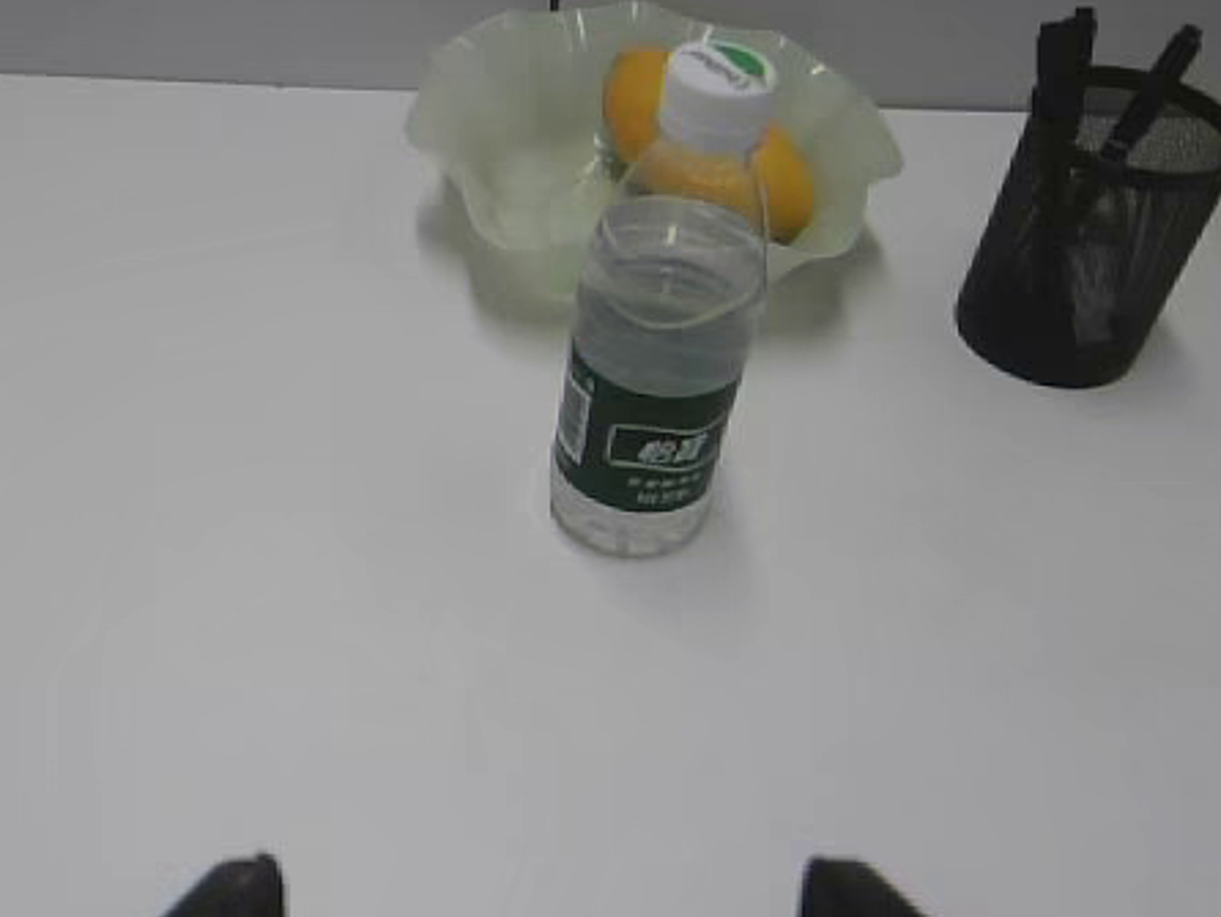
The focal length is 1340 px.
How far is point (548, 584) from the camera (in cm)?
46.9
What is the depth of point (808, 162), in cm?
61.1
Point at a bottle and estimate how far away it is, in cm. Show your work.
Position in the image: (674, 286)
Edge pixels: (607, 552), (733, 47)
Apparent size = √((733 − 607)² + (552 − 47)²) = 520 px
Real size ≈ 17.1 cm
Depth = focal length × real size ÷ apparent size = 1340 × 17.1 ÷ 520 = 44.1 cm
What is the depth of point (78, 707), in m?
0.419
